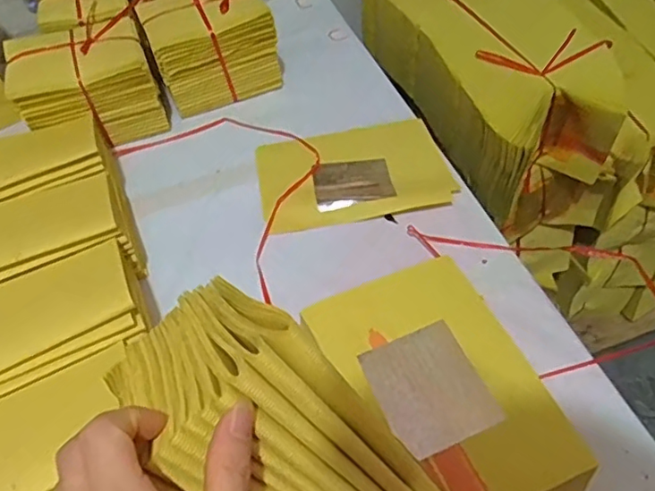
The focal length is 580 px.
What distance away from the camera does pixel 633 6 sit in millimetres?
1218

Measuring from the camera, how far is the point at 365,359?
51.2cm

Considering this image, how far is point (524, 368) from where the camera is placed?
49.7cm

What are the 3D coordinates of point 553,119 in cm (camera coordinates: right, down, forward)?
(33.8, -18.9, 85.6)

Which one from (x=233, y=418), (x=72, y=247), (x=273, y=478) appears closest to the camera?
(x=233, y=418)

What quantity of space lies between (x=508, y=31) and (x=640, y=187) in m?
0.362

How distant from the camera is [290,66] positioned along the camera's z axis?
101.4 cm

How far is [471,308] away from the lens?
0.538 metres

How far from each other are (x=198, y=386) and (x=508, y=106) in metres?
0.636

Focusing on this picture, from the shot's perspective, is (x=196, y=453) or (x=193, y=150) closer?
(x=196, y=453)

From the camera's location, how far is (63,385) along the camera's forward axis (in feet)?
1.708

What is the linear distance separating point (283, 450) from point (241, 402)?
39 millimetres

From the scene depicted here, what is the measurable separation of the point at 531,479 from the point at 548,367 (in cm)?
16.8

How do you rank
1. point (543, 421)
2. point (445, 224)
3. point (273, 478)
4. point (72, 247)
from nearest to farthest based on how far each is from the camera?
point (273, 478) → point (543, 421) → point (72, 247) → point (445, 224)

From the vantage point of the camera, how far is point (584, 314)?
1474mm

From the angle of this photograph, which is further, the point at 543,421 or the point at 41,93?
the point at 41,93

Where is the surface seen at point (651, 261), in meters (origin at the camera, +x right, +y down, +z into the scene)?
(0.770, 0.038, 1.359)

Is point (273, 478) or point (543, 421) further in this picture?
point (543, 421)

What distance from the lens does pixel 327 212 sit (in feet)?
2.361

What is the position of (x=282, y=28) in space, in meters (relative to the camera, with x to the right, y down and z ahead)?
(-0.079, -0.382, 1.013)

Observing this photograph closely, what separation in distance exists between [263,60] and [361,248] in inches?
12.88

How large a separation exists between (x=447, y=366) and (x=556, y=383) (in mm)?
143

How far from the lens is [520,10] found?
960 millimetres
